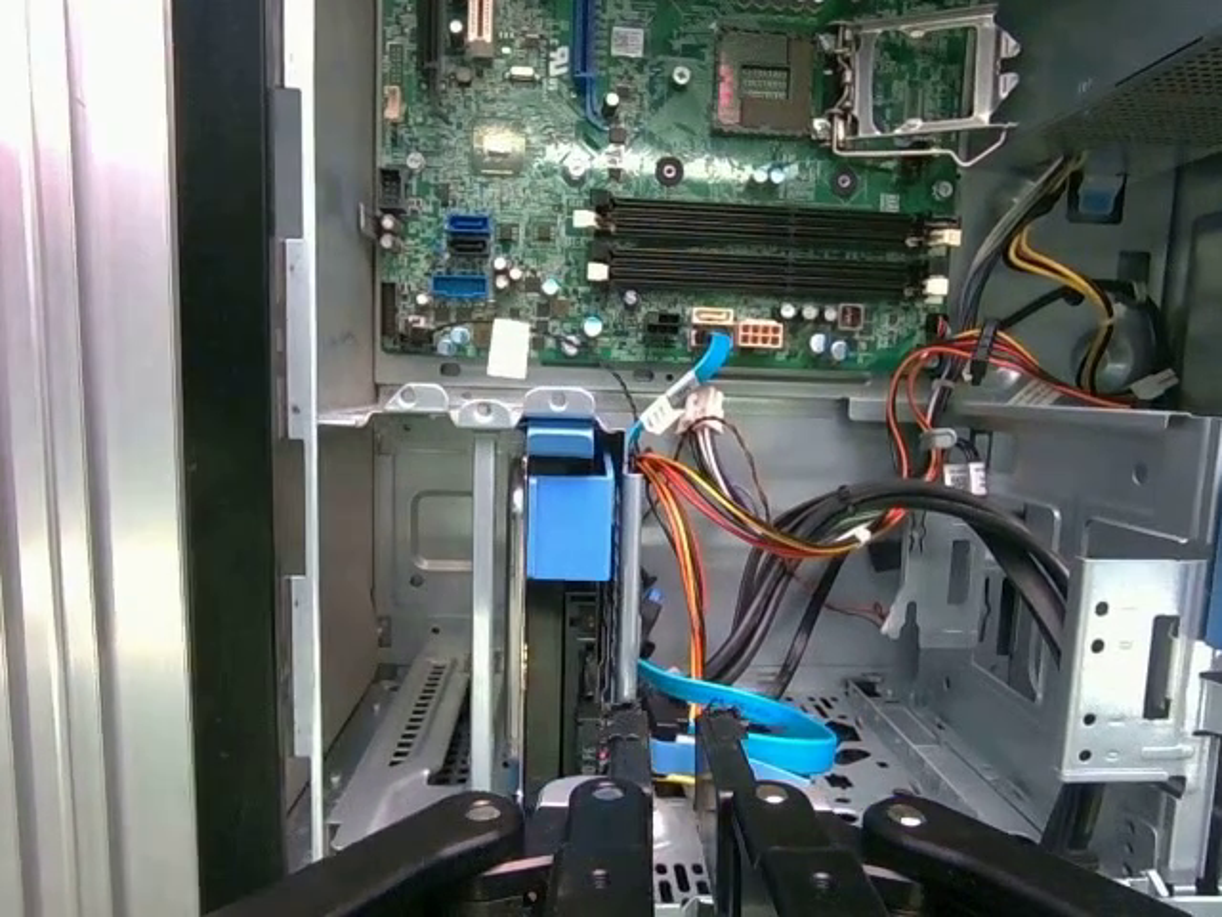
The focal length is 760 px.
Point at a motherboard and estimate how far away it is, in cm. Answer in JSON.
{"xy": [613, 172], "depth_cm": 31.8}
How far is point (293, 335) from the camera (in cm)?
17.0
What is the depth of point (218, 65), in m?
0.157
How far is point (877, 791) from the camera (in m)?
0.272
